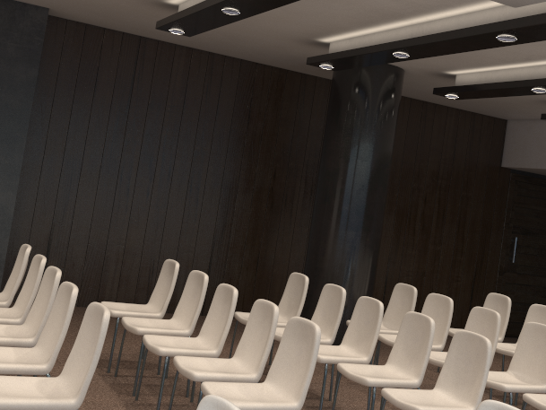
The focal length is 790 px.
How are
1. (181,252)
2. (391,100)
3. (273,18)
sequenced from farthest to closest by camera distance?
(181,252), (391,100), (273,18)

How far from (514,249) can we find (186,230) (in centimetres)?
507

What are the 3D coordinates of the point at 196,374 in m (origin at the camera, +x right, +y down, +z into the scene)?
(-0.45, 0.99, 4.75)

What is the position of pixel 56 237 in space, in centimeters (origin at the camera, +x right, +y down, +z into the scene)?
(-239, 35, 879)

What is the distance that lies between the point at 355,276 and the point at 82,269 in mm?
3065

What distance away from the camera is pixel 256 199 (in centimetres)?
981

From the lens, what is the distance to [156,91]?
9138 mm

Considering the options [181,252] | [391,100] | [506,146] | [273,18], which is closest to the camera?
[273,18]

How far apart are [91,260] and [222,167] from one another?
1.90 m

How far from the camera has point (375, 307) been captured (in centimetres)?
615

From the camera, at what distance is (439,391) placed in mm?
5227

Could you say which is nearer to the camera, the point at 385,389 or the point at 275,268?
the point at 385,389

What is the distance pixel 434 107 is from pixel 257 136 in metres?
2.73

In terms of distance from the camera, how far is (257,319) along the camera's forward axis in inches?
206

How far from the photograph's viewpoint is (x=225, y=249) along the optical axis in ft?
31.8

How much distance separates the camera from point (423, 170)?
1087cm

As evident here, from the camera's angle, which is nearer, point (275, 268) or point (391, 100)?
point (391, 100)

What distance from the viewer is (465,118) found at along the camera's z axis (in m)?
11.1

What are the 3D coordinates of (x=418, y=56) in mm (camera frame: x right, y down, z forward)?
(1243, -1265, 6630)

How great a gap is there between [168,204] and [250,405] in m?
5.29

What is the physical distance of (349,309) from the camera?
27.7 feet

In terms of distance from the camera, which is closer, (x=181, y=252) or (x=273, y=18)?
(x=273, y=18)

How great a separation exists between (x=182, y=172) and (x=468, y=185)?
4.30 metres
